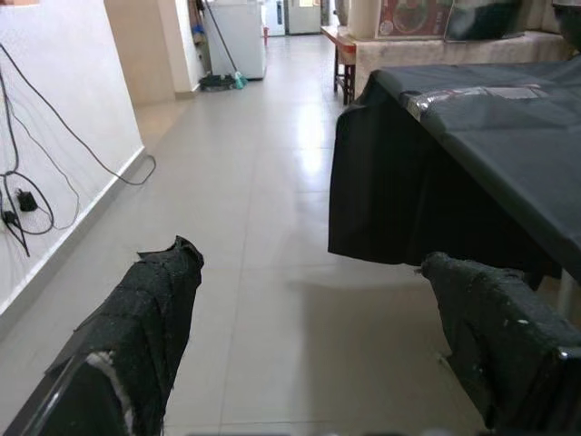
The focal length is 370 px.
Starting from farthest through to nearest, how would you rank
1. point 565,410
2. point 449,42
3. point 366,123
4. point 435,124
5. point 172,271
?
point 449,42 → point 366,123 → point 435,124 → point 172,271 → point 565,410

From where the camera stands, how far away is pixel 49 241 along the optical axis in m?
1.301

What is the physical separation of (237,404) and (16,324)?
747 millimetres

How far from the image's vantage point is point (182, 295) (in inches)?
3.47

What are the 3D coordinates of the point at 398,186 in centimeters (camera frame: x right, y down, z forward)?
(23.0, -7.2, 83.3)

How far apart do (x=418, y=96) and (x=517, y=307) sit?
51.4 centimetres

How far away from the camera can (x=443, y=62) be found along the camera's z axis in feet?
3.381

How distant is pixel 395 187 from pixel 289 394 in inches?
21.63

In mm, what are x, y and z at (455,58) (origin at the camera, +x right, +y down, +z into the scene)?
(441, -443, 1026)

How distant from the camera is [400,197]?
848 millimetres

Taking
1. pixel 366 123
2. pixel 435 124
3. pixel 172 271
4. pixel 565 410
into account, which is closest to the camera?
pixel 565 410

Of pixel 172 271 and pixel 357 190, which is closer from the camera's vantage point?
pixel 172 271

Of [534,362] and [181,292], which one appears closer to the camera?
[534,362]

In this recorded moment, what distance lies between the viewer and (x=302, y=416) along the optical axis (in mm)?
849

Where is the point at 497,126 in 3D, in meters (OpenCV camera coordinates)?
(0.219, -0.100, 0.403)

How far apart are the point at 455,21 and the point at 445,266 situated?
3.620ft

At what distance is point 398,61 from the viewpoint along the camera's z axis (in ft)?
3.387

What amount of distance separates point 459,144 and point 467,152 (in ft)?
0.061

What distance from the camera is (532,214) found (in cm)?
27.5

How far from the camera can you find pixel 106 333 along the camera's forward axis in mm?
62

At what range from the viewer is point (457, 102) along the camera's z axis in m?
0.482

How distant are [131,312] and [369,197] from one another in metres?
0.819
